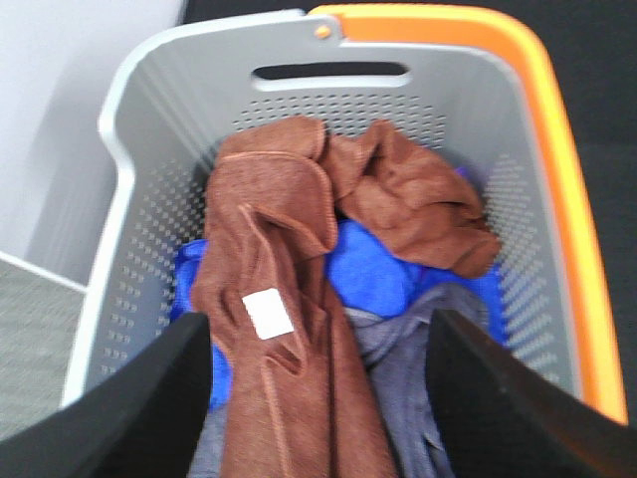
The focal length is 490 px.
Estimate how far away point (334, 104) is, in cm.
37.9
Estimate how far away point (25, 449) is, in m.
0.065
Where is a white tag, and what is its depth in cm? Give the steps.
Pixel: (268, 314)
Opposite edges: (258, 291), (277, 335)
Size in the image = sqrt((277 - 258)^2 + (335 - 291)^2) = 48 px
Actual size ≈ 2.8 cm
Distance from the camera = focal length * actual size / size in the image = 490 * 2.8 / 48 = 28.6 cm
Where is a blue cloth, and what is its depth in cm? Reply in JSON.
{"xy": [372, 270], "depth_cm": 36.6}
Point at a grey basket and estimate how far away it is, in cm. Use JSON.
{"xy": [119, 159], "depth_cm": 31.2}
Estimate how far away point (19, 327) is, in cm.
115.3
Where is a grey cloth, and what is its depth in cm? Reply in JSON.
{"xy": [402, 348], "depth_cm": 33.7}
